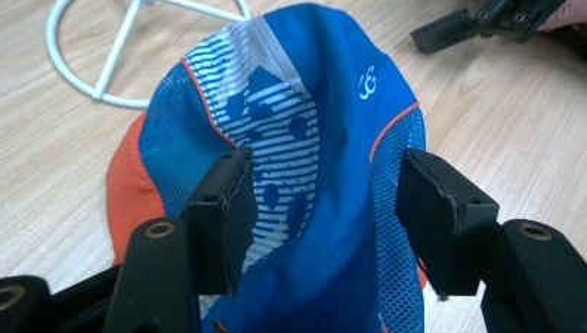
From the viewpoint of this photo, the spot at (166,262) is 61 mm away.
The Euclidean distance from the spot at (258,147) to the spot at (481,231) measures 104 mm.
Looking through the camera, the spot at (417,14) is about 266 mm away.
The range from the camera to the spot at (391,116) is 142 mm.
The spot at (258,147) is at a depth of 153 mm.
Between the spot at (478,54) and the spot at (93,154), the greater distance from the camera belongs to the spot at (478,54).
